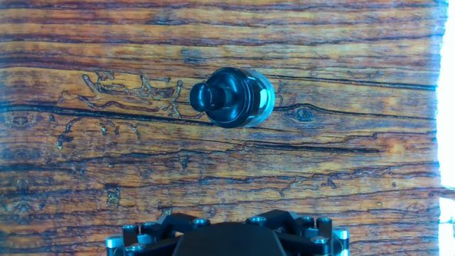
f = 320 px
the dark lid at (222,96) depth from viewpoint - 12.5 inches
the dark lid at (222,96) width (real) - 2.6 inches
